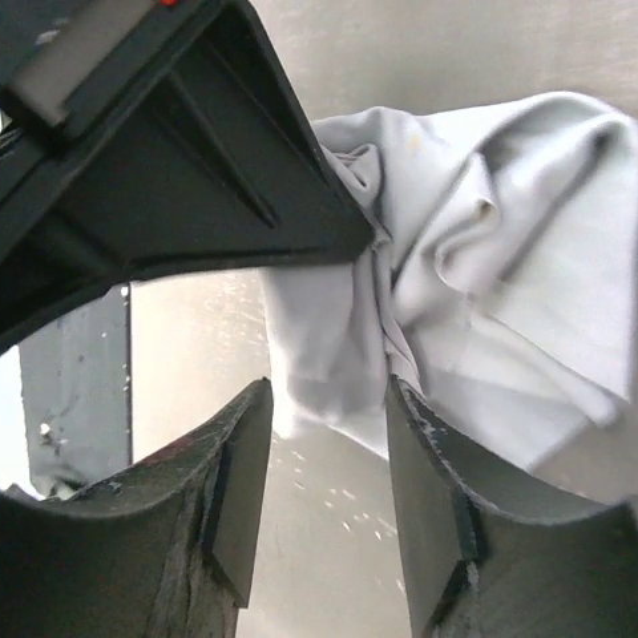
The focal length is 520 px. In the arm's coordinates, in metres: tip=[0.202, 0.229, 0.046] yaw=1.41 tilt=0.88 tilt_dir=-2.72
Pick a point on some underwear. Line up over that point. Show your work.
Underwear: pixel (515, 306)
Where the gripper would land: (355, 381)
Offset right in the picture ≈ 0.043 m
Offset up in the picture ≈ 0.026 m
Picture right, in the arm's axes = (cos(yaw), sin(yaw)) = (cos(1.41), sin(1.41)) = (0.160, 0.987)
Picture up, in the arm's axes = (-sin(yaw), cos(yaw)) = (-0.987, 0.160)
Move = offset right × picture right + offset up × picture up = 0.043 × (0.160, 0.987) + 0.026 × (-0.987, 0.160) = (-0.019, 0.047) m
Target = tip + move = (0.202, 0.229) + (-0.019, 0.047) = (0.183, 0.276) m
Length of the move = √((-0.019)² + 0.047²) = 0.051 m
Lined up already (within 0.02 m)? 0.051 ≥ 0.02, so no
